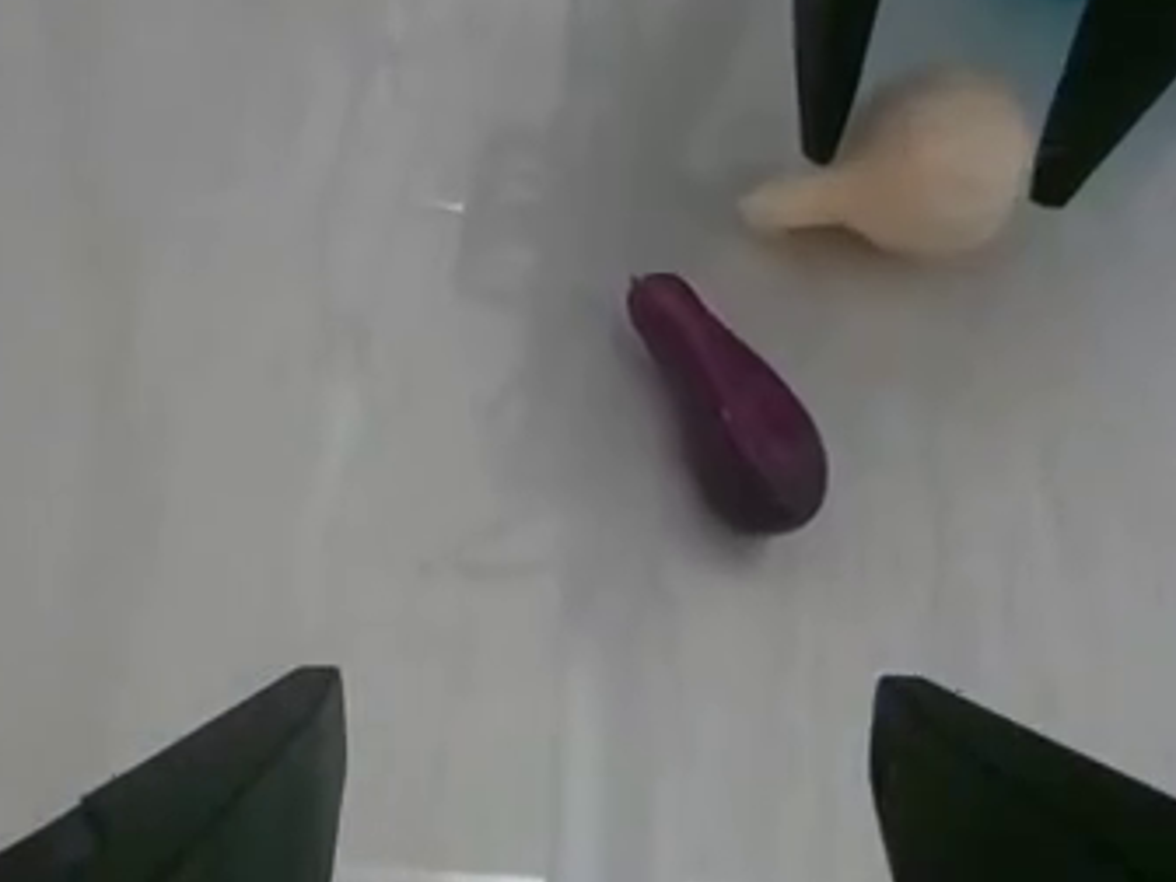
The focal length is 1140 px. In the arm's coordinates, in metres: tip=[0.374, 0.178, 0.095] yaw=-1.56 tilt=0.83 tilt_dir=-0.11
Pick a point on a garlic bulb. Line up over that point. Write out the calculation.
Garlic bulb: at (922, 183)
Where the gripper would land: (491, 875)
Gap right in the picture ≈ 0.092 m
Gap up in the picture ≈ 0.148 m
Picture right, in the arm's axes = (cos(yaw), sin(yaw)) = (cos(-1.56), sin(-1.56)) = (0.011, -1.000)
Picture up, in the arm's axes = (-sin(yaw), cos(yaw)) = (1.000, 0.011)
Move = gap right × picture right + gap up × picture up = 0.092 × (0.011, -1.000) + 0.148 × (1.000, 0.011) = (0.149, -0.090) m
Goal = tip + move = (0.374, 0.178) + (0.149, -0.090) = (0.523, 0.088) m
Length of the move = √(0.149² + (-0.090)²) = 0.174 m
Lined up already (within 0.02 m)? 0.174 ≥ 0.02, so no
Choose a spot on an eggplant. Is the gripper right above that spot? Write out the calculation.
Eggplant: at (743, 421)
Where the gripper would land: (491, 875)
Gap right in the picture ≈ 0.046 m
Gap up in the picture ≈ 0.085 m
Picture right, in the arm's axes = (cos(yaw), sin(yaw)) = (cos(-1.56), sin(-1.56)) = (0.011, -1.000)
Picture up, in the arm's axes = (-sin(yaw), cos(yaw)) = (1.000, 0.011)
Move = gap right × picture right + gap up × picture up = 0.046 × (0.011, -1.000) + 0.085 × (1.000, 0.011) = (0.086, -0.045) m
Goal = tip + move = (0.374, 0.178) + (0.086, -0.045) = (0.460, 0.133) m
Length of the move = √(0.086² + (-0.045)²) = 0.097 m
Lined up (within 0.02 m)? 0.097 ≥ 0.02, so no
